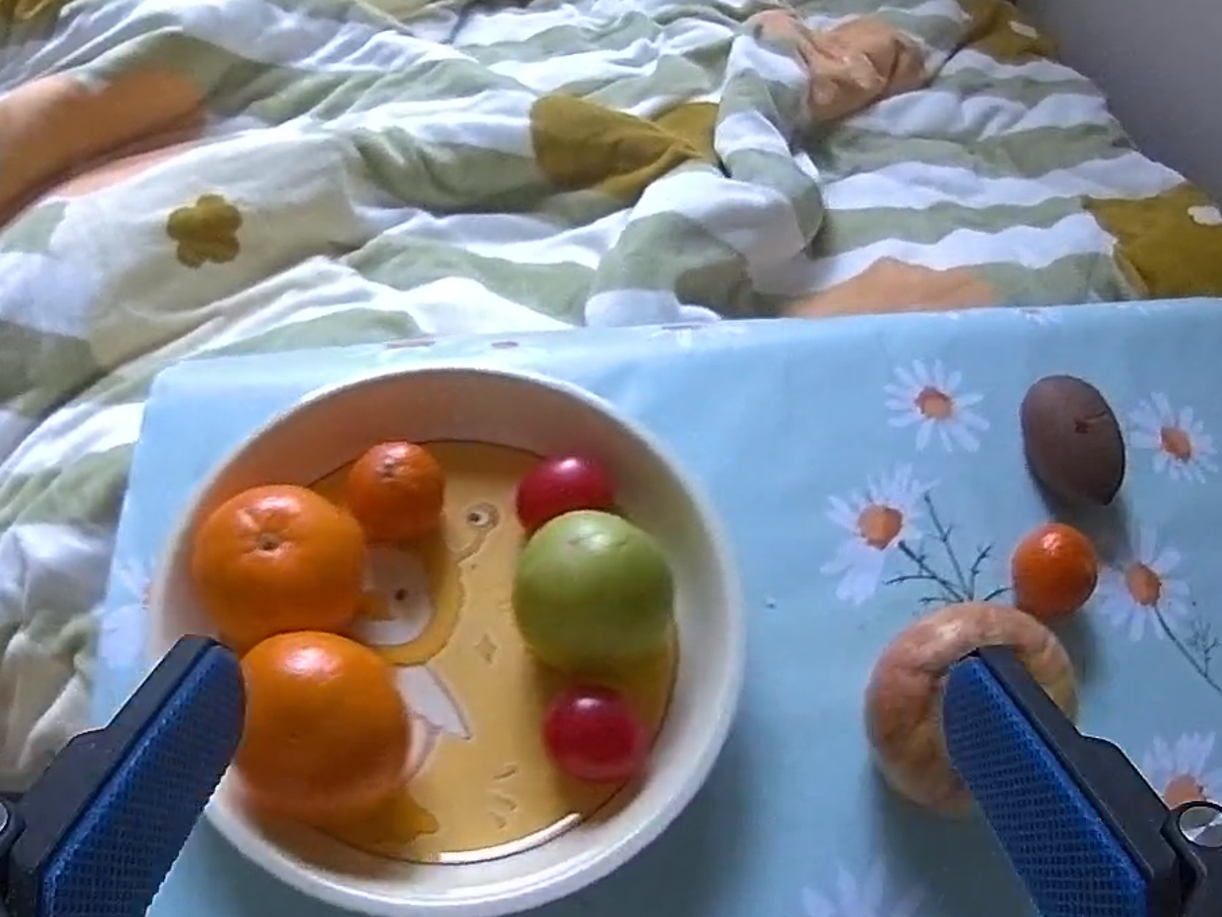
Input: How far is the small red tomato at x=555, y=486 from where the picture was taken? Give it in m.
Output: 0.294 meters
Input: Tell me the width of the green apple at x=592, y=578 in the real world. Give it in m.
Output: 0.049 meters
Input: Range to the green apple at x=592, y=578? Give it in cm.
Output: 24.9 centimeters
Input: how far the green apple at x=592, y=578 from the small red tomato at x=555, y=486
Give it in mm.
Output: 52 millimeters
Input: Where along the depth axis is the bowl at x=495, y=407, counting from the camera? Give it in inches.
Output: 12.7 inches
